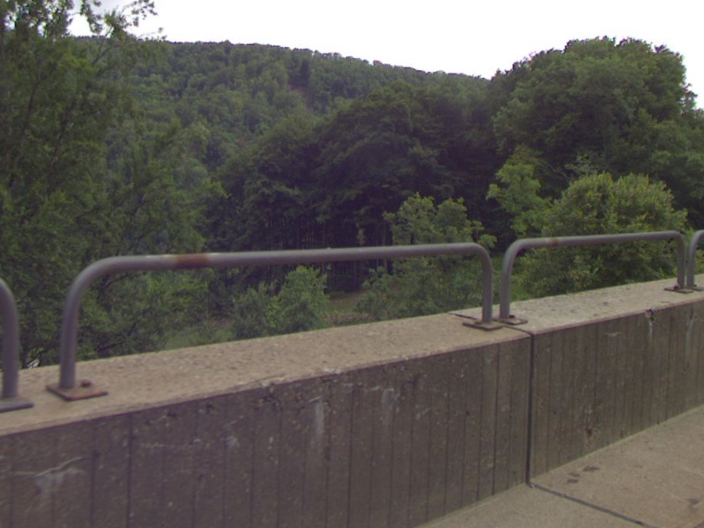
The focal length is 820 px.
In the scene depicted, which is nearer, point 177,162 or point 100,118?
point 100,118

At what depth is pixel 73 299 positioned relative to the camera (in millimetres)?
19335

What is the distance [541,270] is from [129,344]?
40.1 meters

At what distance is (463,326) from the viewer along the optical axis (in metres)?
37.5

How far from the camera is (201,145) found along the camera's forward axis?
2425 centimetres

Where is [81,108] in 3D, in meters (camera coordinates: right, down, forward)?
(-7.10, -3.94, 20.70)

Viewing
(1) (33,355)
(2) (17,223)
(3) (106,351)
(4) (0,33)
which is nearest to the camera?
(2) (17,223)

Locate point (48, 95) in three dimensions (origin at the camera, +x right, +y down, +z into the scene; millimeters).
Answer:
(-7429, -3966, 19162)

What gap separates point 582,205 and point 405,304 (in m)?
28.1

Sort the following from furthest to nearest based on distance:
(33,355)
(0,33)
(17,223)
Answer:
(33,355) → (0,33) → (17,223)

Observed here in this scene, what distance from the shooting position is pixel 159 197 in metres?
22.3

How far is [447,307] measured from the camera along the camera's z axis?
38467mm

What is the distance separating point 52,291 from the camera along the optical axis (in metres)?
19.1

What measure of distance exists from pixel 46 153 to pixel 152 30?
442cm

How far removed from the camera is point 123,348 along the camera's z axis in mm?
21717

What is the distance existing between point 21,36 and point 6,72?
1436 millimetres

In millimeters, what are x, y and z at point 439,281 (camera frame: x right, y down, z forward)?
(4500, 838, 45505)

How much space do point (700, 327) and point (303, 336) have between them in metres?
75.5

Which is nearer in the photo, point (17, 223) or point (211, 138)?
point (17, 223)

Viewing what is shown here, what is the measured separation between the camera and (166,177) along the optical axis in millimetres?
24441

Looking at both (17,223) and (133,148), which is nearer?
(17,223)

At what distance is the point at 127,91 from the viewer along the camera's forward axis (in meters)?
21.0

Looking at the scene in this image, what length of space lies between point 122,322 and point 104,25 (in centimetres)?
737
